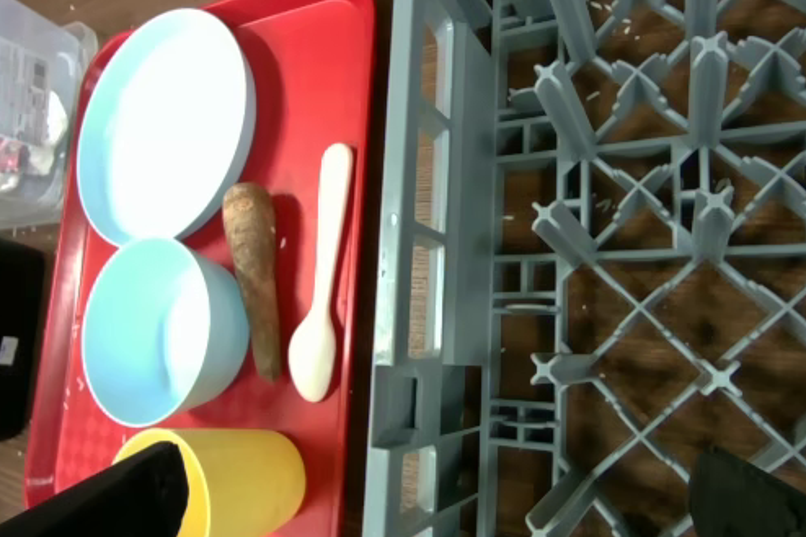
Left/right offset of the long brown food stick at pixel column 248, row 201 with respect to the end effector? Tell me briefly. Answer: Maybe 11.8 cm left.
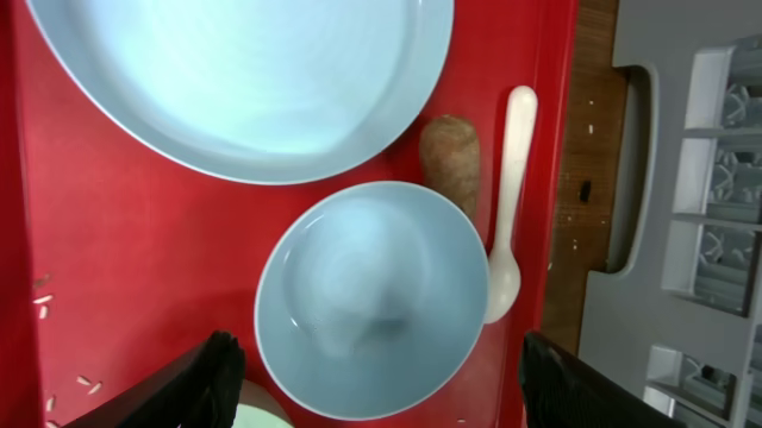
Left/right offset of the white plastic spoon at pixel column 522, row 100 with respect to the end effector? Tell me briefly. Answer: Maybe 8.9 cm right.
